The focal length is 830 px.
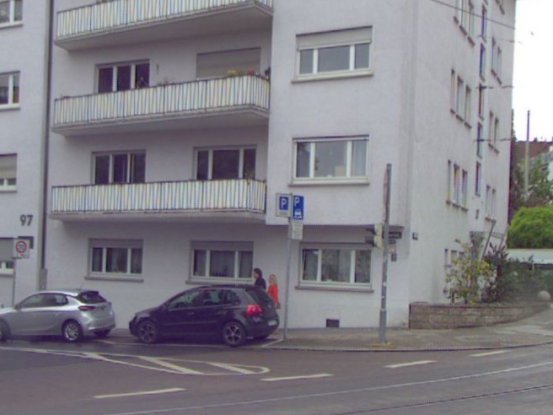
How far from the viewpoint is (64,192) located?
1052 inches

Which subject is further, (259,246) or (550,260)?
(550,260)

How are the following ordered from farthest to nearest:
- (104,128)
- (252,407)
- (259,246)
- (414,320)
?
(104,128), (259,246), (414,320), (252,407)

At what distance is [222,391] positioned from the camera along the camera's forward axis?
10749 mm

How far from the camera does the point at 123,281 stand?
26542 millimetres

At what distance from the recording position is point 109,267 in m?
26.7

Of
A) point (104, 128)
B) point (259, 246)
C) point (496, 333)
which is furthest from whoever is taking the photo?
point (104, 128)

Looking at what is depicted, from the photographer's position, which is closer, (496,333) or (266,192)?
(496,333)

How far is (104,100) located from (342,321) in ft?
32.6

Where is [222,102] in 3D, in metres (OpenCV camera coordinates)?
(-1.58, -2.86, 23.79)

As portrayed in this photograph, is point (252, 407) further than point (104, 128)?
No

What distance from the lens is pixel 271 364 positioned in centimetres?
1428

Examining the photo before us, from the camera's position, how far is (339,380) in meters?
12.2

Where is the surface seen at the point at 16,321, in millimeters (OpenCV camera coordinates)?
(-7627, 3192, 23434)

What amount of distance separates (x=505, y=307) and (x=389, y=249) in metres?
4.08

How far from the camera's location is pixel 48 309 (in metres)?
23.0

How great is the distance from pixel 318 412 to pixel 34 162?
20.9 meters

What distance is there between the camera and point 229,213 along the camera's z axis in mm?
25308

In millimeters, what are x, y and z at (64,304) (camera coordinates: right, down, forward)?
(-6010, 2609, 22831)

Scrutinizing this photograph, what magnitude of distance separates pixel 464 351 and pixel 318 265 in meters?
8.01

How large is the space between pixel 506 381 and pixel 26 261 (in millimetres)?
19420

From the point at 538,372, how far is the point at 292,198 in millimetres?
9852

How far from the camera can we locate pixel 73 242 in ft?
89.9
